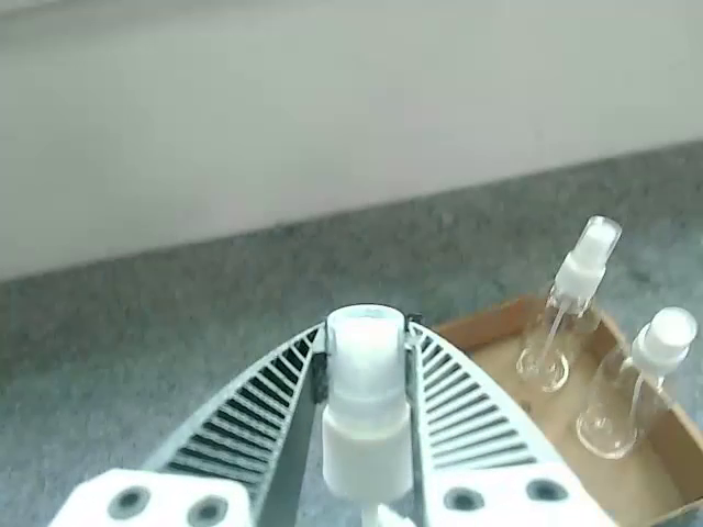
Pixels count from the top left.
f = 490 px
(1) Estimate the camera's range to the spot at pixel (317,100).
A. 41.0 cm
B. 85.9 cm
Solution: A
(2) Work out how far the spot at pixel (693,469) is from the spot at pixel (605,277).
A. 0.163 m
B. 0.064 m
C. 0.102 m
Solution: A
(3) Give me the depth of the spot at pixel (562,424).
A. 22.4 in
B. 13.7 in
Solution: B
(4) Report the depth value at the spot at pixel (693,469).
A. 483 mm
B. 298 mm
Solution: B
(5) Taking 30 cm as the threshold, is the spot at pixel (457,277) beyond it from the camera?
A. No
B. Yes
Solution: B
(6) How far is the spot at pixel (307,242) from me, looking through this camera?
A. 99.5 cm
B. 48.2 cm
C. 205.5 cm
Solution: B
